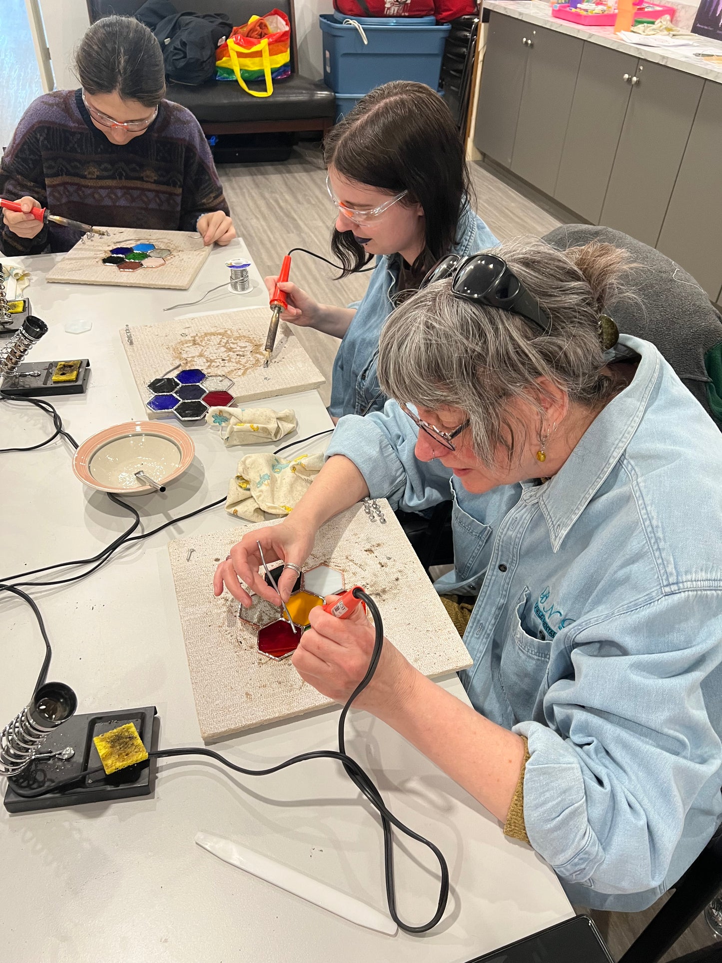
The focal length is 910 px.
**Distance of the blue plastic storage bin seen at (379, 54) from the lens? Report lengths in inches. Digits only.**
145.9

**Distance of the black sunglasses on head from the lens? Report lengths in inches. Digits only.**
31.8

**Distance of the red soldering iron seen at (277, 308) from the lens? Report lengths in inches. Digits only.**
57.3

